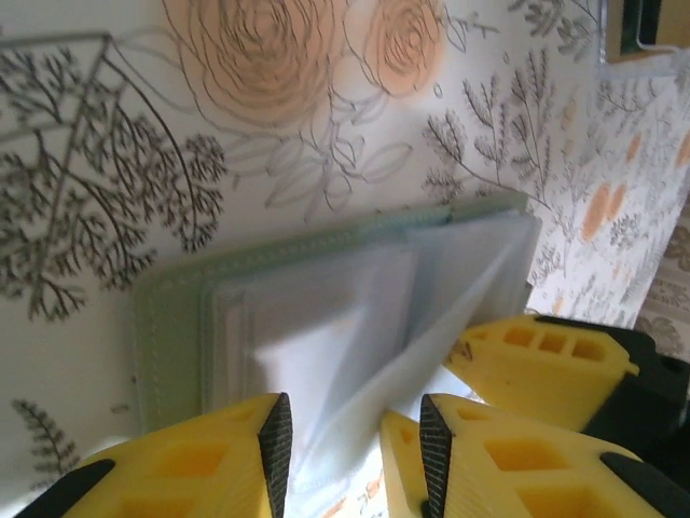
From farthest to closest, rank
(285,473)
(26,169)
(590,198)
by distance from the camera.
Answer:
(590,198) → (285,473) → (26,169)

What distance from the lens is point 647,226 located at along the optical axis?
404mm

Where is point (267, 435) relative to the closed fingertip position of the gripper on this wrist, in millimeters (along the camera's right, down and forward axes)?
(-16, -4, -22)

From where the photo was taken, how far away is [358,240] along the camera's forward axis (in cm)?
12.0

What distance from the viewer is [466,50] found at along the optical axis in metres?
0.12

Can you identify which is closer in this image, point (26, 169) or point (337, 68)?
point (26, 169)

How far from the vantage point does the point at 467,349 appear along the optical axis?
162 mm

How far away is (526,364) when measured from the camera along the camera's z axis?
0.487 ft

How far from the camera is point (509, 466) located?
71 millimetres

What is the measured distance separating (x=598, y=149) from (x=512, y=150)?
10.4cm

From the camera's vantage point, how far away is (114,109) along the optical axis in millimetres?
68

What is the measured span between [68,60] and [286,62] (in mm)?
40

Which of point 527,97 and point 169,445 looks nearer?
point 169,445

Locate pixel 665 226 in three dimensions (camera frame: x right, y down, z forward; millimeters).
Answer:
(359, -38, 470)

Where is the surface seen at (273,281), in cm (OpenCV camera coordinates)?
(-1.8, 0.5, 10.2)

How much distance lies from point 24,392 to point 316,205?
6.9 cm

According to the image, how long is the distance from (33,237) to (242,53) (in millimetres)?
49

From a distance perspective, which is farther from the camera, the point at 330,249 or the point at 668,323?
the point at 668,323

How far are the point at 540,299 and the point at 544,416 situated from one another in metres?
0.11

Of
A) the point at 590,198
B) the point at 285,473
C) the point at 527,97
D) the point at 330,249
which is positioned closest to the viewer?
the point at 285,473

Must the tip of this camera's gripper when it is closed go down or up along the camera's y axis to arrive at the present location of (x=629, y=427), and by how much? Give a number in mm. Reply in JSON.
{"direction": "down", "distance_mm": 21}

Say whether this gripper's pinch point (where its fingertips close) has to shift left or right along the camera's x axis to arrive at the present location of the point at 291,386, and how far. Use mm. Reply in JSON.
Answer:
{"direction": "left", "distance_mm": 18}

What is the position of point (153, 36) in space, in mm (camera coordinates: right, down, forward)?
(-32, -37, 69)

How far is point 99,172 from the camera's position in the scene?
0.230ft

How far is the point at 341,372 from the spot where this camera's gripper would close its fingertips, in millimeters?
38

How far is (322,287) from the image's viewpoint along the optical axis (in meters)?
0.11
